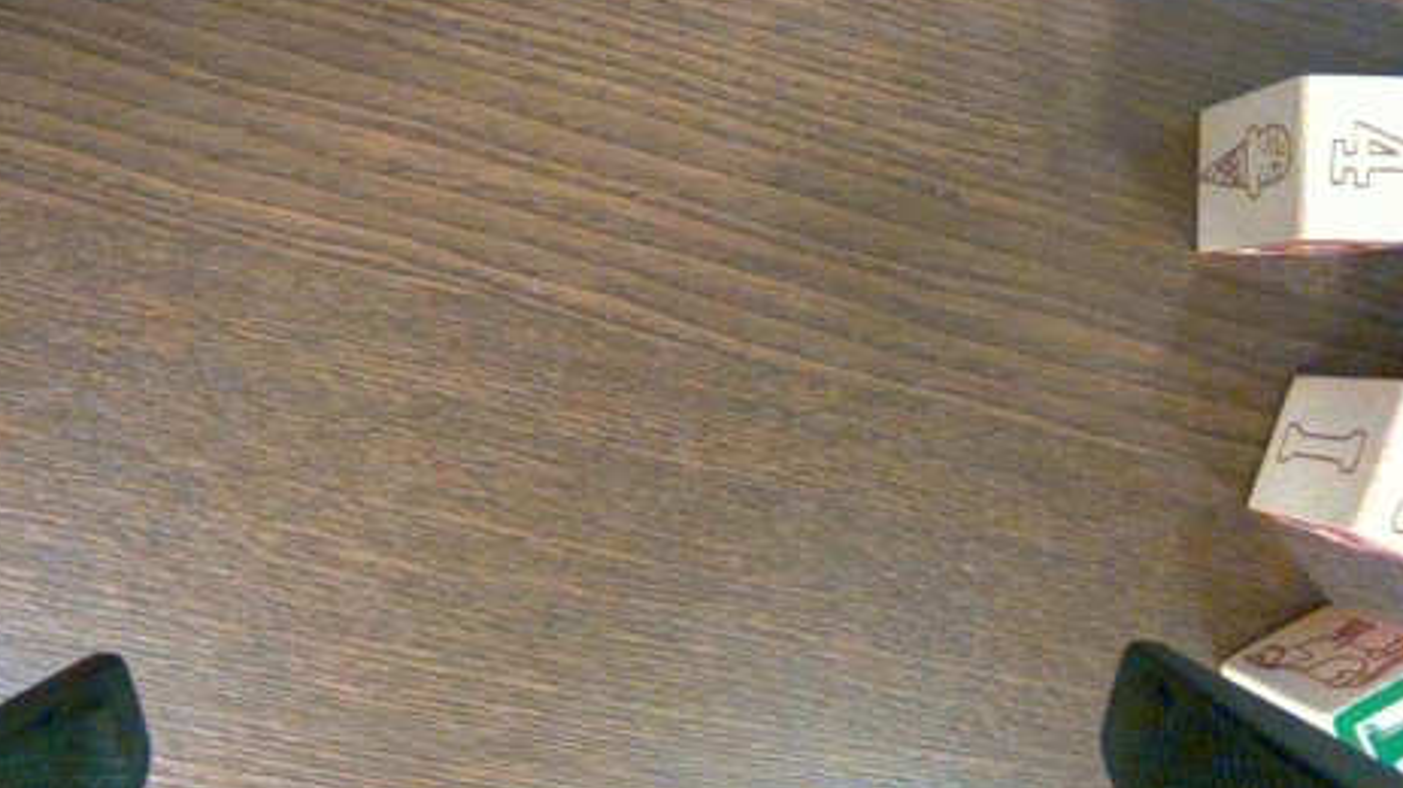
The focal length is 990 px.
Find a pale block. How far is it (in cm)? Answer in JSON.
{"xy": [1319, 153], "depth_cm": 17.7}
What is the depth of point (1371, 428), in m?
0.185
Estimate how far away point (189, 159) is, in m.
0.192
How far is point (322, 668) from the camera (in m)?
0.195
